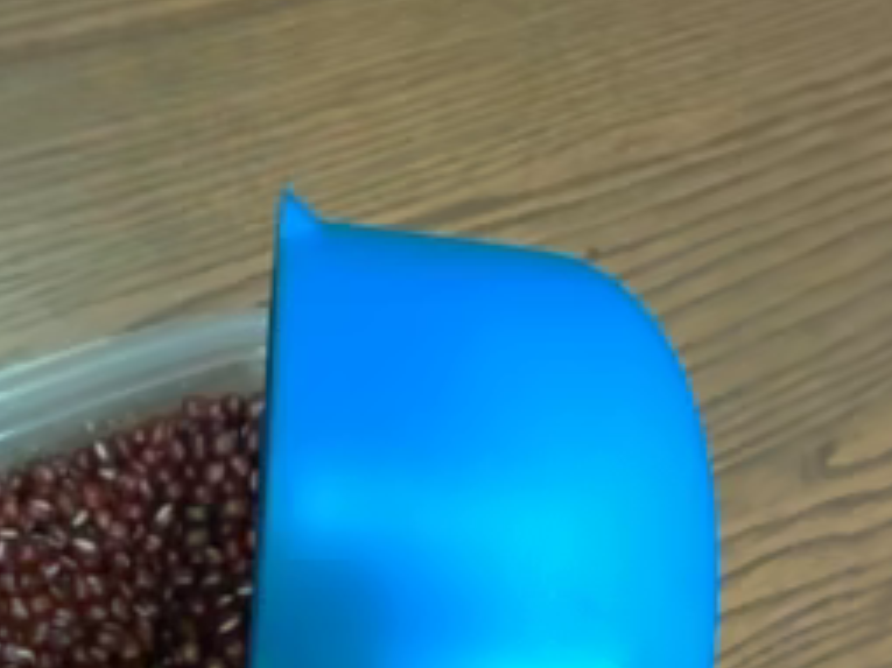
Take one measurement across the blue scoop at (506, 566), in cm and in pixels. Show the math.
Physical size ≈ 4.5 cm
Opposite edges: (260, 551), (714, 580)
Size in the image = sqrt((714 - 260)^2 + (580 - 551)^2) = 455 px
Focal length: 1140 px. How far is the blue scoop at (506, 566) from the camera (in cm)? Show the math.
Distance = focal length * physical size / size in the image = 1140 * 4.5 / 455 = 11.3 cm
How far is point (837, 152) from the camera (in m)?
0.411
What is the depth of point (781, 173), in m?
0.401
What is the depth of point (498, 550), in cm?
10.7
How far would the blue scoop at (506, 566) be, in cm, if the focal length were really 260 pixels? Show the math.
Distance = focal length * physical size / size in the image = 260 * 4.5 / 455 = 2.6 cm
